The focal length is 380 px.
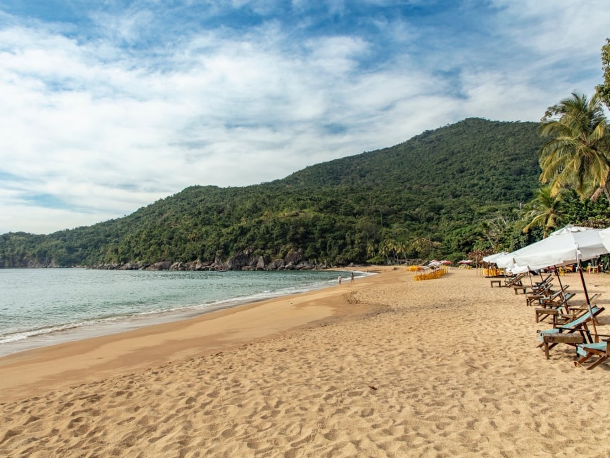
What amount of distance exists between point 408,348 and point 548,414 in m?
3.25

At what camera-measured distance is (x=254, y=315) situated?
50.6ft

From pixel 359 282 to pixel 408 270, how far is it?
18923 millimetres

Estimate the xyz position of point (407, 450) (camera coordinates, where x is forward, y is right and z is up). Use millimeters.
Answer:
(3487, 924, -2002)

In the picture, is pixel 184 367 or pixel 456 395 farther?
pixel 184 367

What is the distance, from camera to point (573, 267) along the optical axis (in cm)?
3119

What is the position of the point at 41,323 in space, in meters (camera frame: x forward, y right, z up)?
(16.48, -11.57, -4.16)

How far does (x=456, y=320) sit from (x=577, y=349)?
176 inches

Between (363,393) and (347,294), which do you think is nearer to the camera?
(363,393)

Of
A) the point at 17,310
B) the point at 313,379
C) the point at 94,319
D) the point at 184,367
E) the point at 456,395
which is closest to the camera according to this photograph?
the point at 456,395

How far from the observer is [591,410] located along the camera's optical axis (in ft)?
13.8

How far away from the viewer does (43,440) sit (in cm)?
411

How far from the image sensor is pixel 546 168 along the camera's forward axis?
2178 centimetres

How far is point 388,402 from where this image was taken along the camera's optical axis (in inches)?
185

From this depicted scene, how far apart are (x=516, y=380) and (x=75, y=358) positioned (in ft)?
30.3

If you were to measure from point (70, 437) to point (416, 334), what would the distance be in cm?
675

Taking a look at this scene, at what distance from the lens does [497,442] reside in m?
3.58

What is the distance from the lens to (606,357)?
524 cm

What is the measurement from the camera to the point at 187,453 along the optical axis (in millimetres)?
3629

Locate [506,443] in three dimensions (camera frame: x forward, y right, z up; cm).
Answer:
(357, 185, -197)

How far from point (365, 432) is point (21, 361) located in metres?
9.06

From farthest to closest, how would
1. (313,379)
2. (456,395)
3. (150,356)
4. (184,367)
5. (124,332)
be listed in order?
(124,332)
(150,356)
(184,367)
(313,379)
(456,395)

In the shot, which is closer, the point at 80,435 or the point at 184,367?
the point at 80,435
